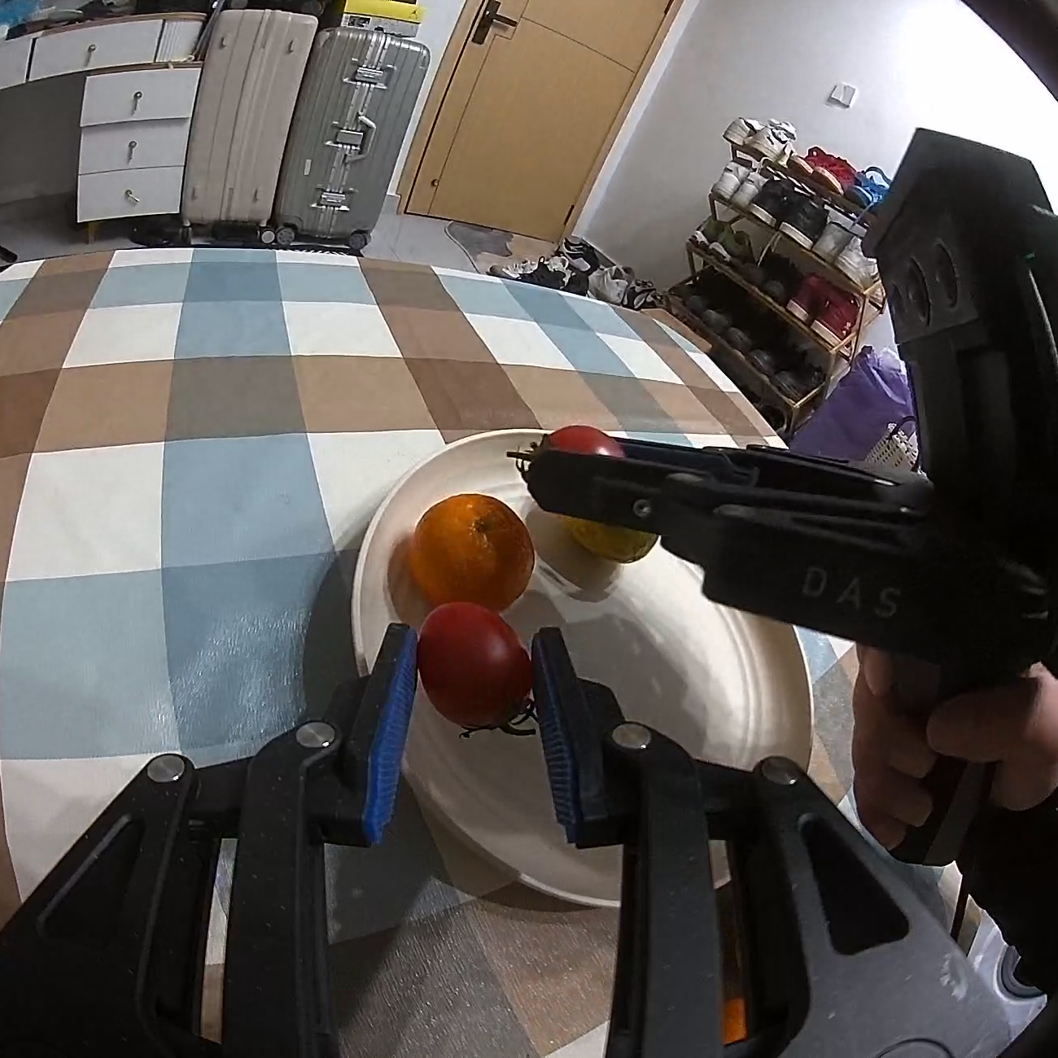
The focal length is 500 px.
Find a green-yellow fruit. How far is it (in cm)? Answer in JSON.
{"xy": [610, 541], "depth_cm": 19.7}
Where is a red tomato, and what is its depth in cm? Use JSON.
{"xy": [475, 670], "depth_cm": 11.4}
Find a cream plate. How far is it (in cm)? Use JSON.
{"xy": [719, 677], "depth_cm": 19.4}
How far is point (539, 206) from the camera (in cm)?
207.2
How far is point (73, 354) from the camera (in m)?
0.193
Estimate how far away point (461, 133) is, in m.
1.650
